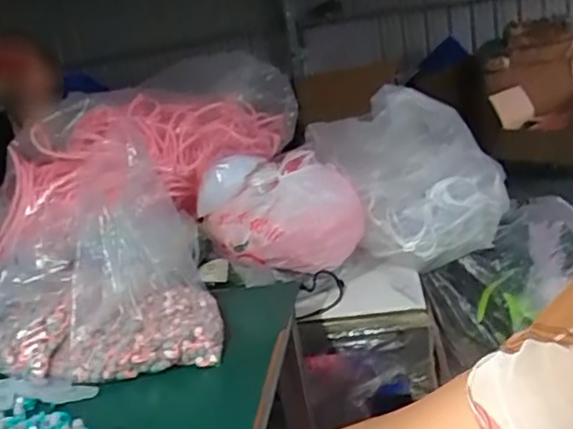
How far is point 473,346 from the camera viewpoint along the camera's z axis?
0.980 m

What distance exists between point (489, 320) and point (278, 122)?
53.8cm

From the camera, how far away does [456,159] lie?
1.076m

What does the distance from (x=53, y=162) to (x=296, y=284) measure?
435mm

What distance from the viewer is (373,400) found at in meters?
0.923

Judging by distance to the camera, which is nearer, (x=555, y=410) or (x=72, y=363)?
(x=555, y=410)

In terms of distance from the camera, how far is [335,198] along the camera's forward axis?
3.185ft

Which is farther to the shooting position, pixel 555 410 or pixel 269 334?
pixel 269 334

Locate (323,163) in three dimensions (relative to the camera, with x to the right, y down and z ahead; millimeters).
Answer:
(64, -88, 1029)

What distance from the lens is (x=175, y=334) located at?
2.181ft

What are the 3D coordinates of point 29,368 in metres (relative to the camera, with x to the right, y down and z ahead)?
(-0.292, 0.176, 0.672)

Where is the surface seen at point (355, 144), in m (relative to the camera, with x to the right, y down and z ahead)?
(0.123, -0.124, 1.046)

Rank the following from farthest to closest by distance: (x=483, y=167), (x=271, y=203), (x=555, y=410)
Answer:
(x=483, y=167) → (x=271, y=203) → (x=555, y=410)

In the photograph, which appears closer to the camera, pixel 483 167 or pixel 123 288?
pixel 123 288

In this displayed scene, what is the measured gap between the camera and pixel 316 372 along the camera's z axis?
0.916 meters

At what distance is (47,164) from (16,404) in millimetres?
431

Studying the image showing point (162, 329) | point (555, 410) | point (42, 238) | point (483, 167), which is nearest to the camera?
point (555, 410)

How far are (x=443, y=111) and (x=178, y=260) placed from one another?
1.761ft

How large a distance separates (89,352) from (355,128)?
595 mm

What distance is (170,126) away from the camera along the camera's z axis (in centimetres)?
101.0

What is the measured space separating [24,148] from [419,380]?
0.730 m

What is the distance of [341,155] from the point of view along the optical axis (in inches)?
41.18

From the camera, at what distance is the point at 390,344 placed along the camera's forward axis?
0.893 meters
